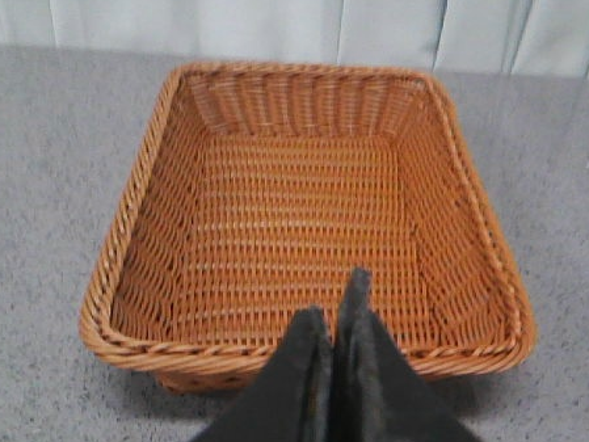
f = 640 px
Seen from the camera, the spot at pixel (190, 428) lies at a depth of 14.5 inches.
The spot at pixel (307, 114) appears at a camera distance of 23.4 inches.
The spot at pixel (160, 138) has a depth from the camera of 19.1 inches.
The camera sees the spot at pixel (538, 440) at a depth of 14.4 inches.
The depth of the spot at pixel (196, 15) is 28.4 inches.
